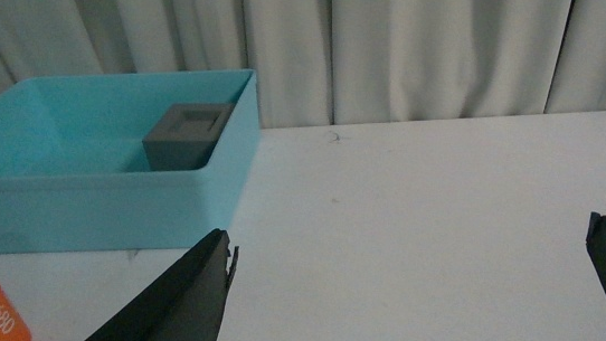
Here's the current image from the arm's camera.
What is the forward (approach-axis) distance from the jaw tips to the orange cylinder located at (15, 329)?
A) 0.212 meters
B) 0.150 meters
B)
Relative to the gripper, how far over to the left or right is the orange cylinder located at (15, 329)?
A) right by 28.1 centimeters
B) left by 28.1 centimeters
B)
